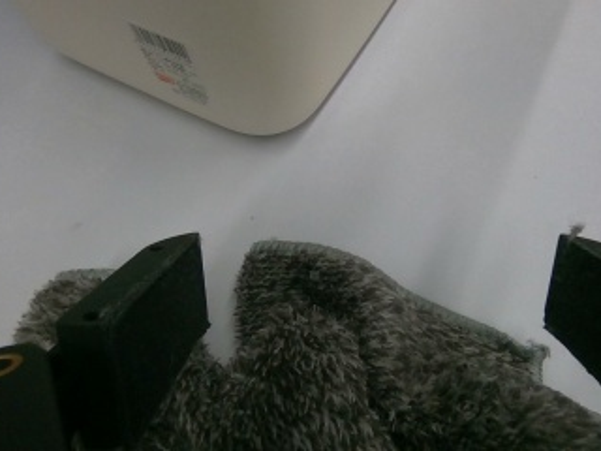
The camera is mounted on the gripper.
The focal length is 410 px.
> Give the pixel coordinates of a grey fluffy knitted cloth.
<365, 367>
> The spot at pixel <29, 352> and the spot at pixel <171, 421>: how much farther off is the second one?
39 millimetres.
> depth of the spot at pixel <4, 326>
184 millimetres.
